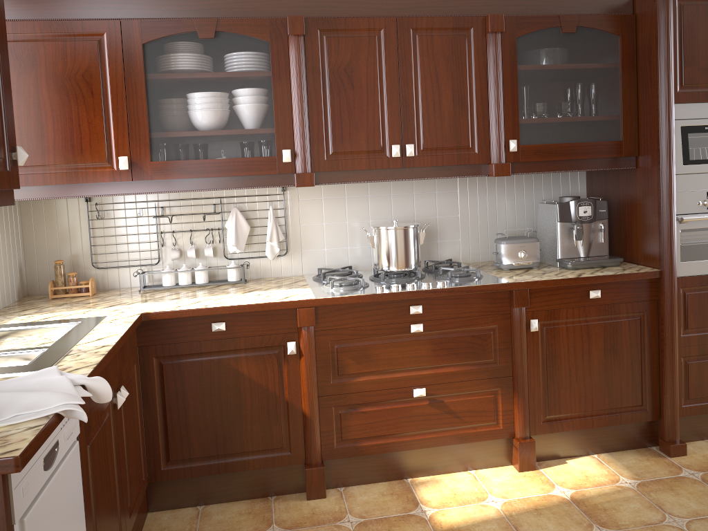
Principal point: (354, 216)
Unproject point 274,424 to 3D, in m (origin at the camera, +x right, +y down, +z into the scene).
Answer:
(-0.32, 0.84, 2.45)

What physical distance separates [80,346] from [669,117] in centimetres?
242

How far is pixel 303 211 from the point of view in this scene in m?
3.00

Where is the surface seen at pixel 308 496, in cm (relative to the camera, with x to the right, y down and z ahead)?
(-18, 112, 245)

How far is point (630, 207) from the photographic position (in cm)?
286

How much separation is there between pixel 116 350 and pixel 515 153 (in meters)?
1.78

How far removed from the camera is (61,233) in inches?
111

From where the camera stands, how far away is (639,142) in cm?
276

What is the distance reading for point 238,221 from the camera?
288 centimetres

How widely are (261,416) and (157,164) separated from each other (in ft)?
3.57

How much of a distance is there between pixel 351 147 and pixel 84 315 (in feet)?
4.04

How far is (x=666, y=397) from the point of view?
105 inches

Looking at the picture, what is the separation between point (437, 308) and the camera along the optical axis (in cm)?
253

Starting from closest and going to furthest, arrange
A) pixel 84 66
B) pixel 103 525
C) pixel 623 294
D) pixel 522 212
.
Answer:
pixel 103 525
pixel 84 66
pixel 623 294
pixel 522 212

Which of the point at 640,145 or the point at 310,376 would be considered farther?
the point at 640,145

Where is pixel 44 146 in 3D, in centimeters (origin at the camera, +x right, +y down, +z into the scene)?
(-120, -27, 237)

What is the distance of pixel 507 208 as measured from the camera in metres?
3.17

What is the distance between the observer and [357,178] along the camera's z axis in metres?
2.58

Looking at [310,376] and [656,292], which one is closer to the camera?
[310,376]

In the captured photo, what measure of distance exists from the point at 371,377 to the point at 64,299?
1.38 meters

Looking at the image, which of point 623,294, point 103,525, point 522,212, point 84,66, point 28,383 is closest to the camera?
point 28,383

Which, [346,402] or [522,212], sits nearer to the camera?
[346,402]

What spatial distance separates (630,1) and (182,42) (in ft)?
6.44
